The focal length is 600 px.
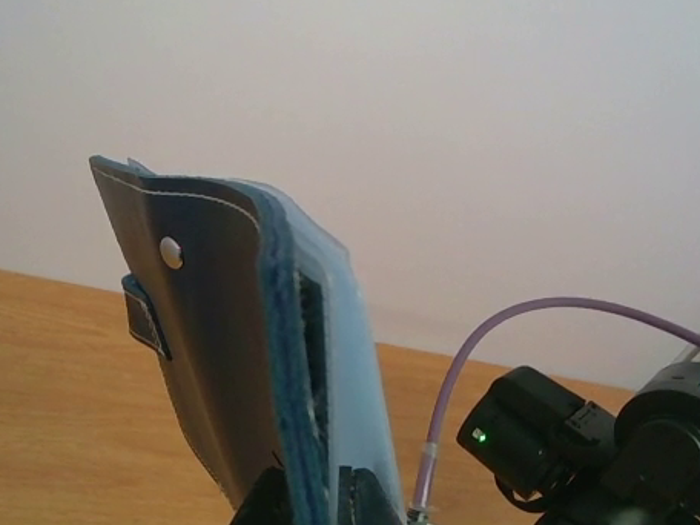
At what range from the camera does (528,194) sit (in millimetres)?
671

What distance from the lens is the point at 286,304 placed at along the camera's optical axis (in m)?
0.075

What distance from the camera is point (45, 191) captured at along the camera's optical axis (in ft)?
1.714

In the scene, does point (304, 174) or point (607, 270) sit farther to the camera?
point (607, 270)

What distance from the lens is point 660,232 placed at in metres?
0.760

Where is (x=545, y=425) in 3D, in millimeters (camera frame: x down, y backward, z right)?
(100, -370, 119)

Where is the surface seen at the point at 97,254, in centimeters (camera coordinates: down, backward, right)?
(-0.8, -57.1, -24.6)

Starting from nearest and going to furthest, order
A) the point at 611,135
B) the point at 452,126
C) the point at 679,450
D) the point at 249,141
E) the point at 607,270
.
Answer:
the point at 679,450 < the point at 249,141 < the point at 452,126 < the point at 611,135 < the point at 607,270

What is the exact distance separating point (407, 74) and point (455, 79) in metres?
0.048

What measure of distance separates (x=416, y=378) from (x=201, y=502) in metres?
0.329

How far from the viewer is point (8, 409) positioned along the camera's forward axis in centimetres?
43.3

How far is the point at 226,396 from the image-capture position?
0.396 ft

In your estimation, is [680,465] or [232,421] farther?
[680,465]

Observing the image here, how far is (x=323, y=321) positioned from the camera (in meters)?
0.082

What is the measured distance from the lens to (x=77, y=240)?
0.556 m

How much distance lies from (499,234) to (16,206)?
1.634ft

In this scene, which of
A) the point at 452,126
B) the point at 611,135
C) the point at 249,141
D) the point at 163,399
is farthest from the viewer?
the point at 611,135

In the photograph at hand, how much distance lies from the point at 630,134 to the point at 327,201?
33.3cm

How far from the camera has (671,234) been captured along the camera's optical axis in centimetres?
76.6

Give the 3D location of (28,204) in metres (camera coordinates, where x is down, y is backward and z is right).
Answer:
(-0.052, -0.525, -0.290)

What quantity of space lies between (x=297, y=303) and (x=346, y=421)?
0.027 metres

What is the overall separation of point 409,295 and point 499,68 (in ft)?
0.872

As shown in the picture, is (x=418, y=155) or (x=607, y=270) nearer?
(x=418, y=155)
